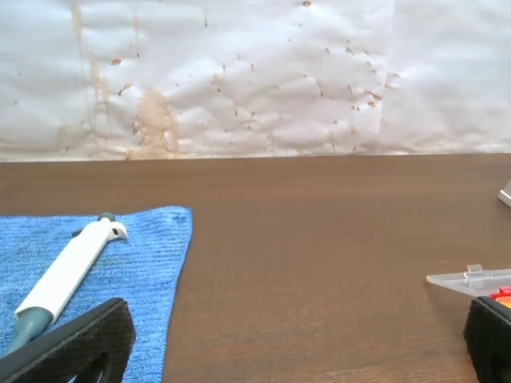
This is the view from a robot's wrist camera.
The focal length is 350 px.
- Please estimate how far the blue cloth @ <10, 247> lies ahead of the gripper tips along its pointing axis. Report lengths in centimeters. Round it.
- about 22 cm
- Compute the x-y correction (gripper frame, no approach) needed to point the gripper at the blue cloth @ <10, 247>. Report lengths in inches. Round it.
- 13 in left, 6 in down
